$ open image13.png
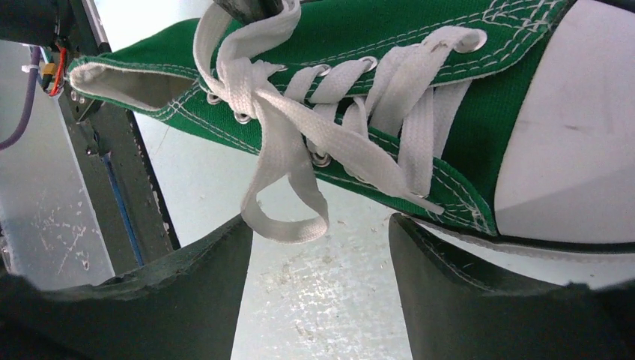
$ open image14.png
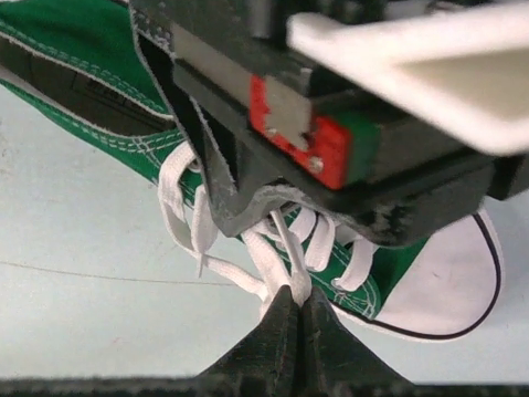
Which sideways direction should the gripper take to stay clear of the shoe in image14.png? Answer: right
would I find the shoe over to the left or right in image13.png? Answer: right
